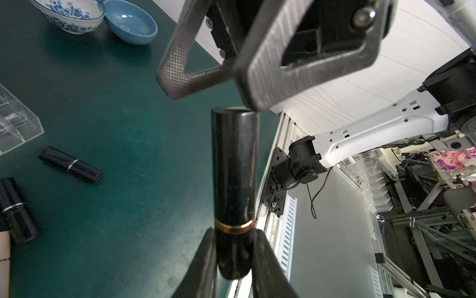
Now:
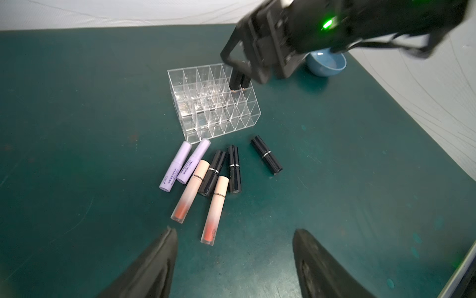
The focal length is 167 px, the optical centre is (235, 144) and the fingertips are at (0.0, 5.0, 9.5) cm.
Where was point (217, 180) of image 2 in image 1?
out of view
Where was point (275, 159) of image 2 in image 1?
[87, 166]
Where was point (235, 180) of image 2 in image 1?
[22, 226]
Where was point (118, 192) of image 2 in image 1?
out of view
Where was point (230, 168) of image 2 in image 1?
[6, 214]
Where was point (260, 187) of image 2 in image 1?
[78, 207]
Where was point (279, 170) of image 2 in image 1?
[98, 176]
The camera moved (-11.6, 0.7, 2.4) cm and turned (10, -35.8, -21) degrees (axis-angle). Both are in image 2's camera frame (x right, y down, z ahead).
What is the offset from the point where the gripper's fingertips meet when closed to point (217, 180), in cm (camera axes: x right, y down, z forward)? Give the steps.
In image 1: out of view, so can't triangulate
Depth ≈ 27.2 cm
Right of the camera ≈ -2.9 cm
Down from the camera ≈ 5.5 cm
Offset = (right, down, depth) − fingertips = (-2.9, 5.5, 27.2) − (0.0, 5.0, 9.5) = (-2.9, 0.5, 17.7) cm
Between the fingers? no
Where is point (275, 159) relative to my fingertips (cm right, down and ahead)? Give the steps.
In image 1: (87, 166)
Lens distortion: small
Corrected for the turn = (87, 166) rotated by (-10, 35.8, 21) degrees = (213, 162)
Shift in x = 213 − 275 = -62 px
Pixels from centre = 213 − 235 = -22 px
Depth = (focal length × move right − pixels from centre × move ahead) ÷ shift = (167 × (-11.6) − (-22) × 2.4) ÷ (-62) = (-1937.2 − (-52.8)) ÷ (-62) = -1884.4 ÷ (-62) = 30.4 cm
Right of the camera = (x − centre x) × depth ÷ focal length = (275 − 235) × 30.4 ÷ 167 = 7.3 cm
Down from the camera = (y − centre y) × depth ÷ focal length = (159 − 144) × 30.4 ÷ 167 = 2.7 cm
Offset = (right, down, depth) − fingertips = (7.3, 2.7, 30.4) − (0.0, 5.0, 9.5) = (7.3, -2.3, 20.9) cm
Between the fingers? no
